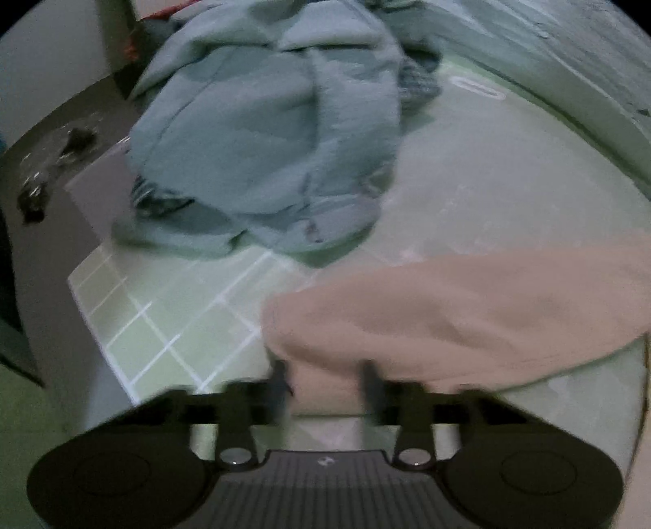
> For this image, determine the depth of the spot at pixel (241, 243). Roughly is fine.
21 cm
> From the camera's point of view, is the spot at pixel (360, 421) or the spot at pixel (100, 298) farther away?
the spot at pixel (100, 298)
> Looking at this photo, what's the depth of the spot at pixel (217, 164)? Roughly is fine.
17 cm
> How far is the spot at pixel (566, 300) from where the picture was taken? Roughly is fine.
18 cm
